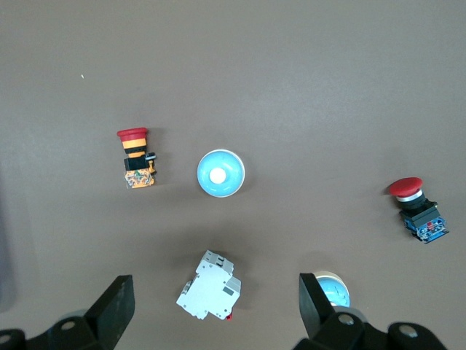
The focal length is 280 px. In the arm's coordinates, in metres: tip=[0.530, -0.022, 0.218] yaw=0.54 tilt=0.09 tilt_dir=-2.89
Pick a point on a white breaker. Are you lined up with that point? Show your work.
White breaker: at (212, 293)
Going straight down, the gripper lands at: (240, 204)
Error right in the image: about -0.035 m
Error up in the image: about -0.111 m
Image right, in the arm's axes = (cos(yaw), sin(yaw)) = (cos(0.54), sin(0.54)) = (0.858, 0.514)
Image up, in the arm's axes = (-sin(yaw), cos(yaw)) = (-0.514, 0.858)
Move = error right * image right + error up * image up = -0.035 * (0.858, 0.514) + (-0.111) * (-0.514, 0.858) = (0.027, -0.113) m
Goal = tip + move = (0.530, -0.022) + (0.027, -0.113) = (0.557, -0.135) m
Length of the move = sqrt(0.027^2 + (-0.113)^2) = 0.116 m
Lined up (within 0.02 m)? 0.116 >= 0.02, so no
